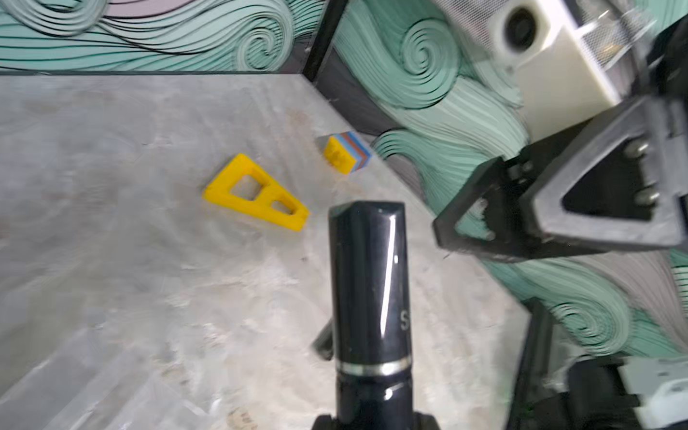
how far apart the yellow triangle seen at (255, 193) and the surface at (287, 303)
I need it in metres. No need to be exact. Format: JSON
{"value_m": 0.17}

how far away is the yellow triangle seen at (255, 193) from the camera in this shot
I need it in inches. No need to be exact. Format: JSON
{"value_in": 19}

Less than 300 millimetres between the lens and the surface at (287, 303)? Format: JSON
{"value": false}

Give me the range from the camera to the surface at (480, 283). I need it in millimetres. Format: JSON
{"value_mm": 615}

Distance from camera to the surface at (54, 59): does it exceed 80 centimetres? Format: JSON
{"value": false}

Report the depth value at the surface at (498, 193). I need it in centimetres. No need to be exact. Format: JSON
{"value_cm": 21}

